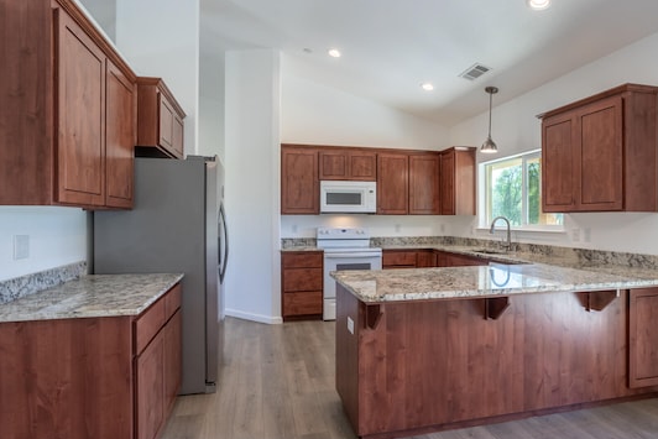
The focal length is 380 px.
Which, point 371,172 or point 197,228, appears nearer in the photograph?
point 197,228

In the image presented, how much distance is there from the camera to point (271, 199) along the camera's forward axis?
4.80 meters

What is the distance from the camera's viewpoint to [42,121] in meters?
1.70

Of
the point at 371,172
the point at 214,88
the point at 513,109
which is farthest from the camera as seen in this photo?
the point at 214,88

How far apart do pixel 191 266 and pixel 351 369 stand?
1.38 metres

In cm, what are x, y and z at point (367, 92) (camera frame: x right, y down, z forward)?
(56, -179, 540)

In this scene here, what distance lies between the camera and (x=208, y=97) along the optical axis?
6.62m

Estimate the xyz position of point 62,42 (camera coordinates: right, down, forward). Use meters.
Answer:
(-1.14, -0.76, 1.74)

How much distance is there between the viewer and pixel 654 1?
7.73 ft

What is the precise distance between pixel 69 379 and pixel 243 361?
1923mm

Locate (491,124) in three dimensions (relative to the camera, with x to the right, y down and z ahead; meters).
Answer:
(2.06, -1.20, 4.73)

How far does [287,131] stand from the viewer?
5.53m

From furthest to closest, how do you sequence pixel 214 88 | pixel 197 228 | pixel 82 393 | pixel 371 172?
pixel 214 88
pixel 371 172
pixel 197 228
pixel 82 393

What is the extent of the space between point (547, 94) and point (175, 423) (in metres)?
4.25

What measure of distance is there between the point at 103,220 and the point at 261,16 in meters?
2.51

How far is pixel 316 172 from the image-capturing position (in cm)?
517

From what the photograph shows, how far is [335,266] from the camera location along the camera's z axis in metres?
4.91

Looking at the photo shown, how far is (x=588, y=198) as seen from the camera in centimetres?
286

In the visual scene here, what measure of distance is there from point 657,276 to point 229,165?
4435 millimetres

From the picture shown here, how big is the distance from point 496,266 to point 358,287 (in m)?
1.83

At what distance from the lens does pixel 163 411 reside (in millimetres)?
2289

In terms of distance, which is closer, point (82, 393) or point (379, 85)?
point (82, 393)

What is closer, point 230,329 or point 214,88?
point 230,329
